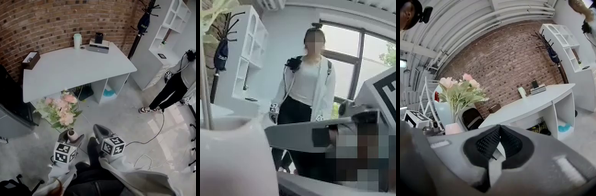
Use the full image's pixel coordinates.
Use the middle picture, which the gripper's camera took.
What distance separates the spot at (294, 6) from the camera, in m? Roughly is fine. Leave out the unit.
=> 2.7
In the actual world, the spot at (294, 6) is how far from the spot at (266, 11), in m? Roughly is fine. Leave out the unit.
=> 0.6
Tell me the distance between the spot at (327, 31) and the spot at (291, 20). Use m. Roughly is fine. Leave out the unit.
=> 0.8
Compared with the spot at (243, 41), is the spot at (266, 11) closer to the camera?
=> no
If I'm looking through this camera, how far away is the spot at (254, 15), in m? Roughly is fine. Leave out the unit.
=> 1.6
